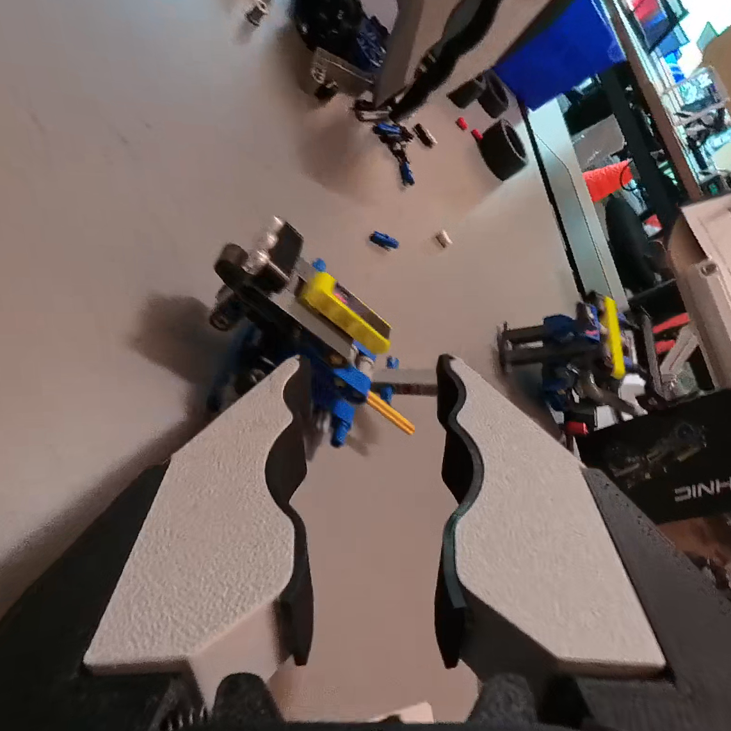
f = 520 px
Which one is closer to the lens, the point at (532, 188) or the point at (120, 102), in this image? Format: JSON Answer: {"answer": "point at (120, 102)"}
Give me the direct distance from the point at (532, 188) to the point at (486, 5). (in meters) Format: JSON Answer: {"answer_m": 0.248}
distance from camera to the point at (126, 303)? (in meters) Format: JSON Answer: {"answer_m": 0.158}
